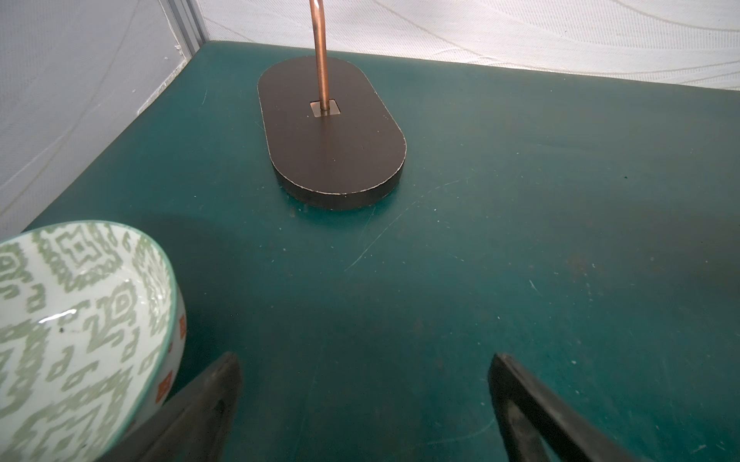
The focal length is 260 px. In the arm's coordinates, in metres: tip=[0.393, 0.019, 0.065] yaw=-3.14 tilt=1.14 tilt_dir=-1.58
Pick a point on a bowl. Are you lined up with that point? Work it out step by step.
Bowl: at (93, 324)
Where the gripper would land if lowered straight down: (362, 391)
Gap right in the picture ≈ -0.150 m
Gap up in the picture ≈ 0.027 m
Picture right, in the arm's axes = (cos(yaw), sin(yaw)) = (cos(-3.14), sin(-3.14)) = (-1.000, -0.002)
Picture up, in the arm's axes = (-sin(yaw), cos(yaw)) = (0.002, -1.000)
Move = gap right × picture right + gap up × picture up = -0.150 × (-1.000, -0.002) + 0.027 × (0.002, -1.000) = (0.150, -0.027) m
Target = tip + move = (0.393, 0.019) + (0.150, -0.027) = (0.543, -0.008) m
Distance to move = √(0.150² + (-0.027)²) = 0.152 m
Lined up (within 0.02 m)? 0.152 ≥ 0.02, so no
